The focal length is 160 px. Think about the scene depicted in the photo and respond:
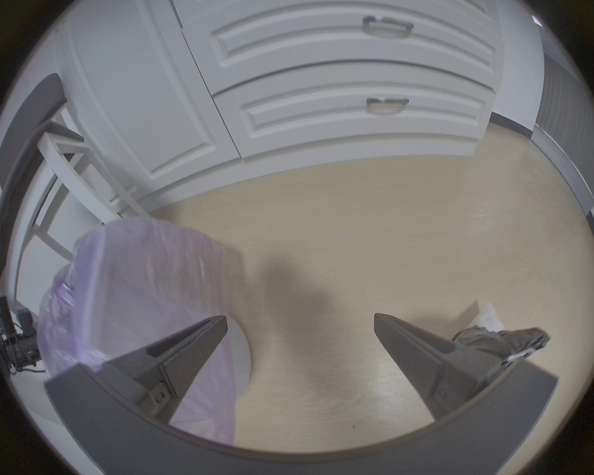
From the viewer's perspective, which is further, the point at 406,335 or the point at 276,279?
the point at 276,279

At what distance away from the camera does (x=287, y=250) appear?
320 millimetres

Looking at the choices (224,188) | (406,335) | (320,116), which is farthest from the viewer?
(224,188)

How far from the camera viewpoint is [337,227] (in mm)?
323

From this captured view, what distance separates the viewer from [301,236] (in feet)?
1.083

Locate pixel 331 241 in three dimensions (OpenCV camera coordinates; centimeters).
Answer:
(6.7, 0.7, 30.9)

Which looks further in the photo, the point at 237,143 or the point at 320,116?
the point at 237,143

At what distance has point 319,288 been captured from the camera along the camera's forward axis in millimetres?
265

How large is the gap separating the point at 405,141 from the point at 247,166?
47.1 cm

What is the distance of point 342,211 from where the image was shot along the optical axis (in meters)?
0.341

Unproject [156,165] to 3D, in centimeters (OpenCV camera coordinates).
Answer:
(-45.9, -23.6, 38.8)

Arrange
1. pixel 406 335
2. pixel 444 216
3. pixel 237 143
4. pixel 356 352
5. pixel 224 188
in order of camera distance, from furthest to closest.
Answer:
1. pixel 224 188
2. pixel 237 143
3. pixel 444 216
4. pixel 356 352
5. pixel 406 335

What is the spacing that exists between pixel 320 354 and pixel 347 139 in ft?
1.589

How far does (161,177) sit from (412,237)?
2.413 feet

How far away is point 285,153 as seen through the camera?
1.372ft

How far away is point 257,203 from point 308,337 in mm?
336

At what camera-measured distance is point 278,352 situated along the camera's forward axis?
0.725 ft

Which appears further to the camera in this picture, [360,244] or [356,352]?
[360,244]

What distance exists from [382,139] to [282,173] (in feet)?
1.011

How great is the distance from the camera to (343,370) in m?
0.188

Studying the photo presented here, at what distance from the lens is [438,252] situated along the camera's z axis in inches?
9.55

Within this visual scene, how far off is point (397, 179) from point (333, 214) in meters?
0.205

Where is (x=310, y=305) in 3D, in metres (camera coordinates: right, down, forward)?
(0.022, 0.112, 0.253)
